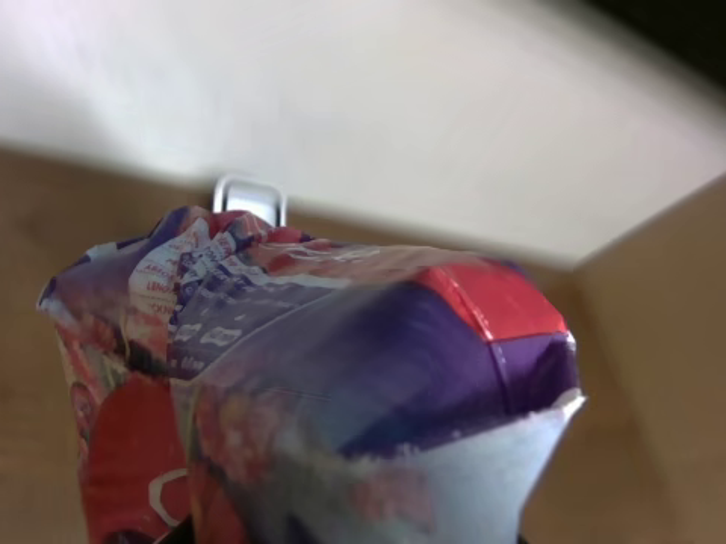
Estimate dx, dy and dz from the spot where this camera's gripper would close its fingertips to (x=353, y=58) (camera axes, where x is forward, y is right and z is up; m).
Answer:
(0.418, -0.004, 0.258)

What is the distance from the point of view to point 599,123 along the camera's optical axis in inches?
26.79

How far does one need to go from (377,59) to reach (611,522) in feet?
2.440

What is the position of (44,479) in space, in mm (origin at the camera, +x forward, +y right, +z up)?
(399, -272, -177)

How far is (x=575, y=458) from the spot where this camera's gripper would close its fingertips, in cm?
81.0

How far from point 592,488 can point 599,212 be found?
465mm

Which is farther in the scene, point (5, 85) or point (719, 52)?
point (719, 52)

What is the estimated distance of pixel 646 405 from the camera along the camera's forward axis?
0.908 meters

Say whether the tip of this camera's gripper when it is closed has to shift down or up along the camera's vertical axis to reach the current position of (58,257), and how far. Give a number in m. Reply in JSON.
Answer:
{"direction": "up", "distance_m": 0.049}

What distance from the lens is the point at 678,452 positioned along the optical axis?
85.8cm

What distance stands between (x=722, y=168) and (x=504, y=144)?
43.2 cm

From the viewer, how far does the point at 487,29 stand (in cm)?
51.8

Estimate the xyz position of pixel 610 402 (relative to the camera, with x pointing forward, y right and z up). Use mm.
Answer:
(905, 443, -236)

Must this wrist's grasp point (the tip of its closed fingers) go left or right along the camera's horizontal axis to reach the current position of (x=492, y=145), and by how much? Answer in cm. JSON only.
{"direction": "right", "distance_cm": 18.2}

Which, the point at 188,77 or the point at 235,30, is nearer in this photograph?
the point at 235,30

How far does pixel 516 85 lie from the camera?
59.2 centimetres

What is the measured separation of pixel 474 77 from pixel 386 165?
162 mm

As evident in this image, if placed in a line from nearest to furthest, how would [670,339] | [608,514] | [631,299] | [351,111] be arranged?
[351,111] → [608,514] → [670,339] → [631,299]

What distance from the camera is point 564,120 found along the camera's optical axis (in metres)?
0.663

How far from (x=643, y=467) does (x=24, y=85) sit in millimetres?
1047

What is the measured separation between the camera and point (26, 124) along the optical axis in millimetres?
503

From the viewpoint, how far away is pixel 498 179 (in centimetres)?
75.3

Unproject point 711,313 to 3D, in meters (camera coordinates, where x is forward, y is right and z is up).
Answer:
(0.834, 0.572, -0.069)

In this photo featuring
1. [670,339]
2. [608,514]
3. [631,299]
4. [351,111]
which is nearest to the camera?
[351,111]

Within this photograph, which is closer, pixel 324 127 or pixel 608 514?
pixel 324 127

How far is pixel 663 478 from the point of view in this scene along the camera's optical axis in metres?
0.870

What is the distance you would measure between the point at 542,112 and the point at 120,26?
49.5cm
